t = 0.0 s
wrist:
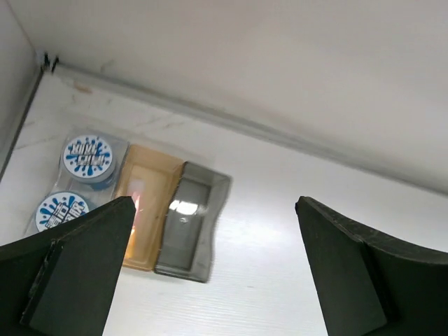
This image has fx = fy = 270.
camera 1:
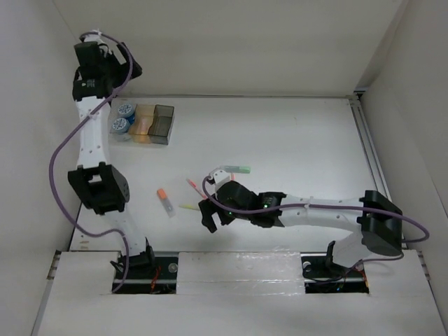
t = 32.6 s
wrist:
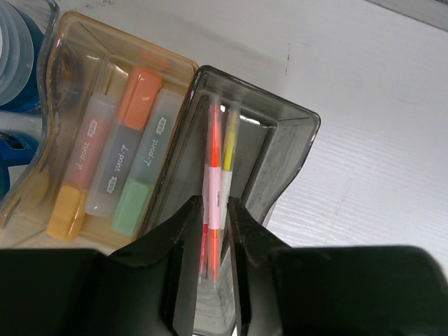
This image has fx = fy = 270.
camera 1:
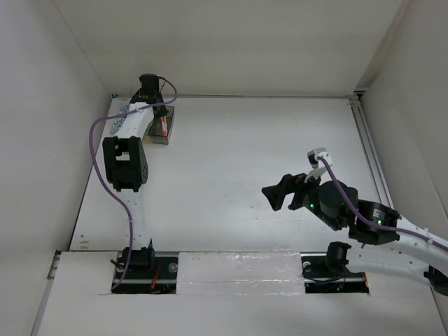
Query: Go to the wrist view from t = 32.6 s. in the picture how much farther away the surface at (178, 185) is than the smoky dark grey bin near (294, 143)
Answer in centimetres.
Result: roughly 4.1 cm
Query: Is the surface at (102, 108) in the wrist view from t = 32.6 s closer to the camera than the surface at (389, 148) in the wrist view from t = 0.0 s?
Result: yes
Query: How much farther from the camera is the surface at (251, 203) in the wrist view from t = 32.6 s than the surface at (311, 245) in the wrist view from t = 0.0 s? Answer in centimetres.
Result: 9.6 cm
